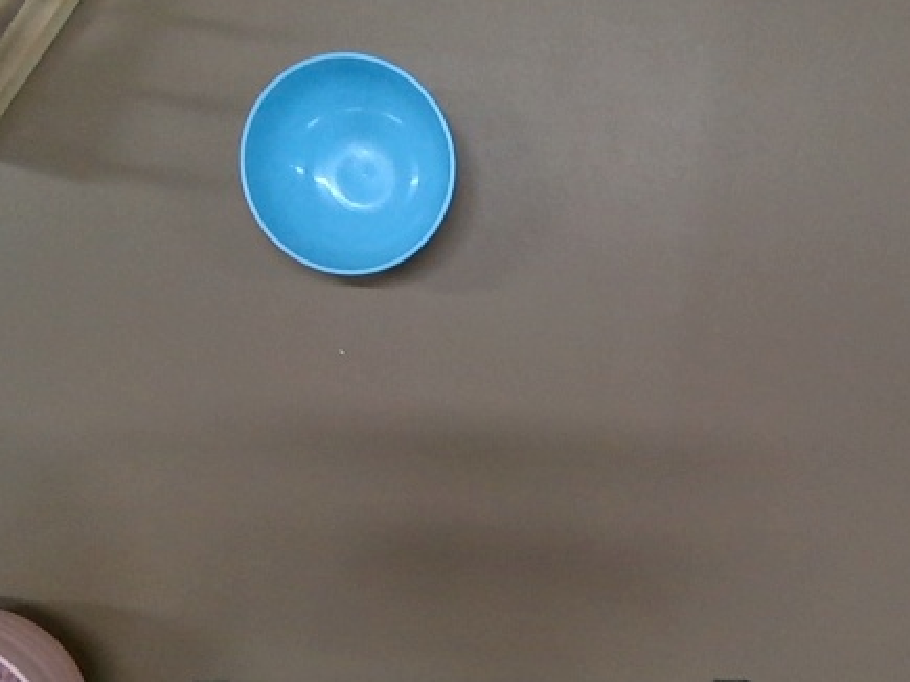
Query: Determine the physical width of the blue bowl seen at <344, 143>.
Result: Approx. 13cm
